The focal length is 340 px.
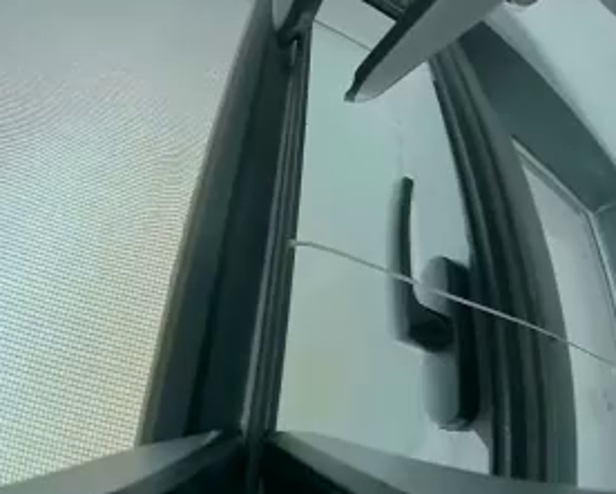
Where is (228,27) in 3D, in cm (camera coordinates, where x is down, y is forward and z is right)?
(-21.7, 29.4, -7.1)

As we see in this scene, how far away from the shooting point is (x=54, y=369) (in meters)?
0.123

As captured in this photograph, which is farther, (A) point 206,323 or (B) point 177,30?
(B) point 177,30

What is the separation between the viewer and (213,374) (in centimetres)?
10.1

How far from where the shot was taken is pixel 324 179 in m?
0.263

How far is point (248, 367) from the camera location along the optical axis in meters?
0.106

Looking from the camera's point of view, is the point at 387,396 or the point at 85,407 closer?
the point at 85,407

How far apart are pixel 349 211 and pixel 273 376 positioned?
0.174m

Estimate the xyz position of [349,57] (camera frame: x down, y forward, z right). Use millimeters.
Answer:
(-229, 386, 55)

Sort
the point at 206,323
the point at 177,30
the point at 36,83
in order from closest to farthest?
the point at 206,323 < the point at 36,83 < the point at 177,30

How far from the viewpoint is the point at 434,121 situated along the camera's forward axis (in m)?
0.354

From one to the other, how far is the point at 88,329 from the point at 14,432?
60 mm

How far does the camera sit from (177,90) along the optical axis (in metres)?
0.227

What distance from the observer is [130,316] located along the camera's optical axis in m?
0.152

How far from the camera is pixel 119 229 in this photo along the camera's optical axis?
166mm

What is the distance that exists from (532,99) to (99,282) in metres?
0.693

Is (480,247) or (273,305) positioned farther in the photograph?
(480,247)

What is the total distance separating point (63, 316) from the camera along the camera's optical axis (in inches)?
5.28

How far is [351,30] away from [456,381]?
0.415 meters

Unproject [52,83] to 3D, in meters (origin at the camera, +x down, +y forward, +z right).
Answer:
(-0.115, 0.176, -0.168)

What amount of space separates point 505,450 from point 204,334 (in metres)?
0.211

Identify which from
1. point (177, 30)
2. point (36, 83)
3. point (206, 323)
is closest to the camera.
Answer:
point (206, 323)

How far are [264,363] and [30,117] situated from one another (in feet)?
0.672
